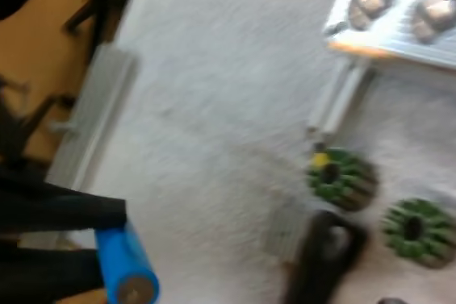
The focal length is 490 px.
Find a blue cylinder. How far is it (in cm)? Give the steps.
Pixel: (131, 285)
Edge pixels: (102, 276), (150, 265)
Size in the image = sqrt((150 - 102)^2 + (276 - 265)^2) = 49 px
Actual size ≈ 1.8 cm
Depth = focal length * actual size / size in the image = 490 * 1.8 / 49 = 18.0 cm
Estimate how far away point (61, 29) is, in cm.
197.9
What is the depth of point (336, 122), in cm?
37.8
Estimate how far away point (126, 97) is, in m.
0.613
